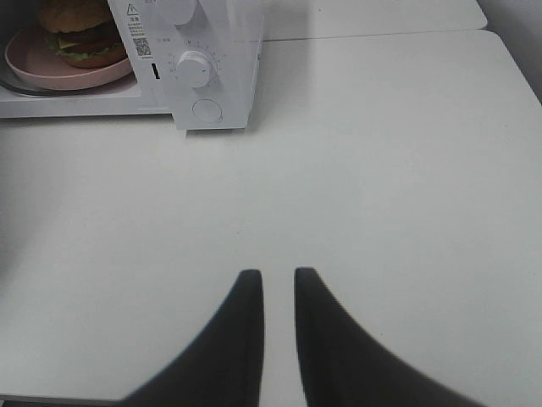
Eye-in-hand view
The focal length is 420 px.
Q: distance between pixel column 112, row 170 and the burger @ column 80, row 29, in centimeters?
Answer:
Roughly 18 centimeters
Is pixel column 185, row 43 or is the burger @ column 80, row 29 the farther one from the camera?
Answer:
The burger @ column 80, row 29
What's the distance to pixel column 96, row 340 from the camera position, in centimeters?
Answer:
Roughly 38 centimeters
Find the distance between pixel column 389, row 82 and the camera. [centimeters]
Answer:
Roughly 61 centimeters
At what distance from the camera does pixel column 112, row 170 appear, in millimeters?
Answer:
Roughly 527 millimeters
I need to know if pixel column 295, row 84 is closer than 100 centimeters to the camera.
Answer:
Yes
